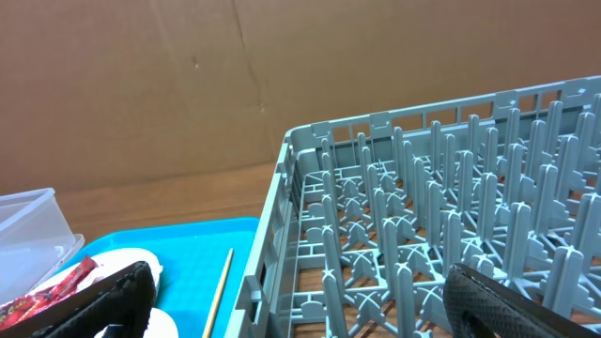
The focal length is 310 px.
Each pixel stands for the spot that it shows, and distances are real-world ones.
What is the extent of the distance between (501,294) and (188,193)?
1.920 feet

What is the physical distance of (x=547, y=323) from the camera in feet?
0.194

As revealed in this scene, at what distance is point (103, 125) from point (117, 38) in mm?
190

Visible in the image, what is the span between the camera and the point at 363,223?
0.358m

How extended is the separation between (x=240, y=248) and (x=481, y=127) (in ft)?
1.291

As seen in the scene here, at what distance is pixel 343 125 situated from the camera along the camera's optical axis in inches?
19.23

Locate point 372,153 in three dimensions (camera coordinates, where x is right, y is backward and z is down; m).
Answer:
(0.119, -0.489, -0.023)

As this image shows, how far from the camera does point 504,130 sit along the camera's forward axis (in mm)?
455

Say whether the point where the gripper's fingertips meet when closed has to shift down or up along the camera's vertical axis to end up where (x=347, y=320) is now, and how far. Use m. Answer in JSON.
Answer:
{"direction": "down", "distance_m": 0.106}

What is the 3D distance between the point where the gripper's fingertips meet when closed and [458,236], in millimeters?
211

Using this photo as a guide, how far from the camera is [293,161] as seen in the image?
0.452 m

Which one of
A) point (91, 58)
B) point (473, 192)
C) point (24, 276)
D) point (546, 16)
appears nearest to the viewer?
point (473, 192)

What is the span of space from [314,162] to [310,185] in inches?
1.54

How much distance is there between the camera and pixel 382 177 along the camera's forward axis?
434 millimetres

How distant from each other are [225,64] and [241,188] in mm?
232

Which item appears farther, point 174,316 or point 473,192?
point 473,192

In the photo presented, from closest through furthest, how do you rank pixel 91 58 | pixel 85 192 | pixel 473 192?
pixel 473 192 → pixel 91 58 → pixel 85 192

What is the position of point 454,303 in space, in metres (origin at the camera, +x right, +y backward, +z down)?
(0.046, -0.090, 0.040)

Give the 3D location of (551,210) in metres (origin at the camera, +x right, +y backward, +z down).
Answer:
(0.267, -0.317, 0.045)

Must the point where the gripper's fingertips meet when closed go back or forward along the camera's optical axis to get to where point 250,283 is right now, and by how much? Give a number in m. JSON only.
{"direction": "forward", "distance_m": 0.126}

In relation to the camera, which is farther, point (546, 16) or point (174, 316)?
point (546, 16)

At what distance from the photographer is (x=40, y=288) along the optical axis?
1.240 ft

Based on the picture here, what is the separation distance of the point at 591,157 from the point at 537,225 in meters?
0.150

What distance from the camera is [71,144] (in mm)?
680

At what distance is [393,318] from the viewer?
270 mm

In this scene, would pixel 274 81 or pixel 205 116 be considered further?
pixel 205 116

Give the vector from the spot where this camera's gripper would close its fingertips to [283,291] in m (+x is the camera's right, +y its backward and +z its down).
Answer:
(-0.013, -0.178, 0.076)
